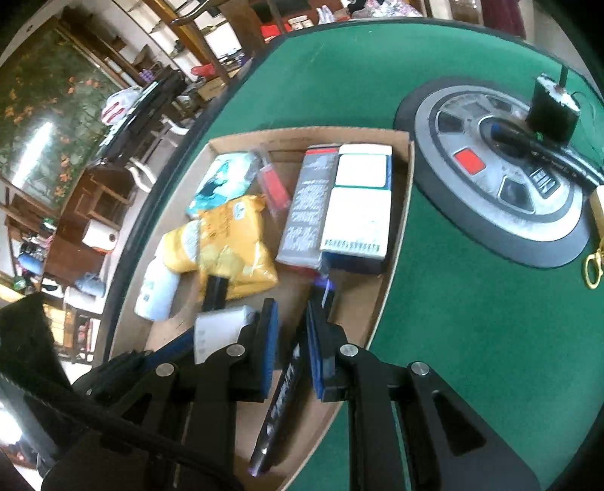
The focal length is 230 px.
Depth to the spot at pixel (315, 324), please. 94 mm.
the spot at pixel (312, 244) or the spot at pixel (392, 76) nearer to camera The spot at pixel (312, 244).
The spot at pixel (446, 313) closer than the spot at pixel (116, 176)? Yes.
From where this photo was taken, how far away is the spot at pixel (456, 240)? 118 mm.
Any idea how far the spot at pixel (315, 324) is from the spot at pixel (392, 76)? 274 mm.
